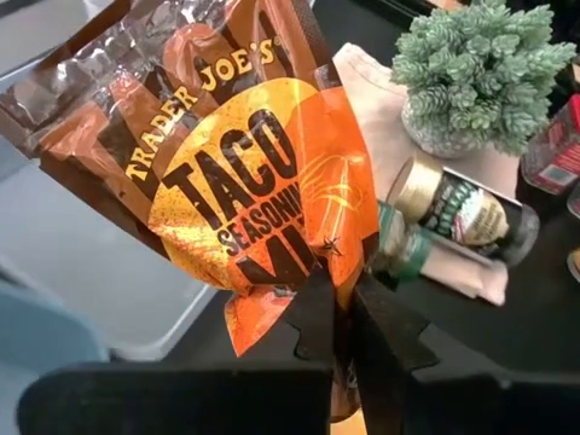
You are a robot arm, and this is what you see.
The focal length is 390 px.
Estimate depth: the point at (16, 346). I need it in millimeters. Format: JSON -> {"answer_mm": 199}
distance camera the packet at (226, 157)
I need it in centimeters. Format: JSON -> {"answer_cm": 10.2}
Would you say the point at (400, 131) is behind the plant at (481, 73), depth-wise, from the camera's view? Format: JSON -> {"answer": true}
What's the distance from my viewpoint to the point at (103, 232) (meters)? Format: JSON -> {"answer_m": 0.275}
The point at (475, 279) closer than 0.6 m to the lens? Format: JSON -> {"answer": true}
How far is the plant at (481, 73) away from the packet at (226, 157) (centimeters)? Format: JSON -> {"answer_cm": 29.0}
